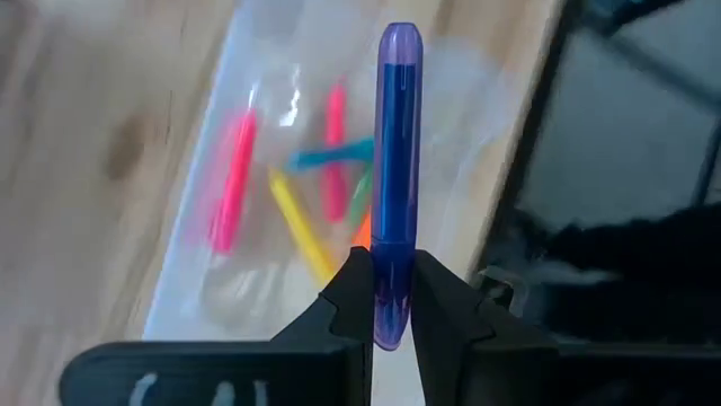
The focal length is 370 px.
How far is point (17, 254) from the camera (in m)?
0.20
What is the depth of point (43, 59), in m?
0.20
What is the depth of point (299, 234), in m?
0.24
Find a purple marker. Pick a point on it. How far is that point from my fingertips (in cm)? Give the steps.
Where the fingertips would meet: at (397, 271), depth ≈ 11.0 cm
Purple marker: at (394, 265), depth ≈ 9.7 cm
Ahead = object depth - fingertip depth = 9.7 - 11.0 = -1.3 cm
Right of the fingertips ≈ -0.2 cm
Down from the fingertips ≈ -0.4 cm
Straight-line distance = √(ahead² + right² + down²) = √((-1.3)² + (-0.2)² + (-0.4)²) = 1.4 cm
